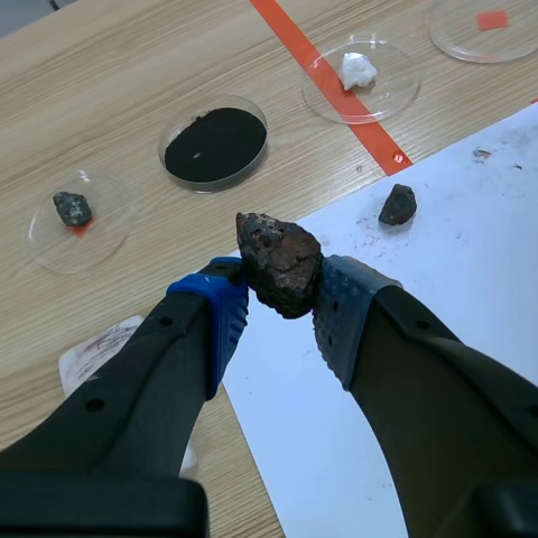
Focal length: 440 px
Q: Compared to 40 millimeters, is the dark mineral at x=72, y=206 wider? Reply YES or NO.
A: NO.
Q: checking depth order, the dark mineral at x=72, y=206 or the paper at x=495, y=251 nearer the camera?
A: Going with the paper.
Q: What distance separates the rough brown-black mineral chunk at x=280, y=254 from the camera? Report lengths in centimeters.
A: Approximately 14.0 centimeters.
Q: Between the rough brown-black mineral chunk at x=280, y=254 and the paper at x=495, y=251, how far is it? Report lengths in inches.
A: That's roughly 7.7 inches.
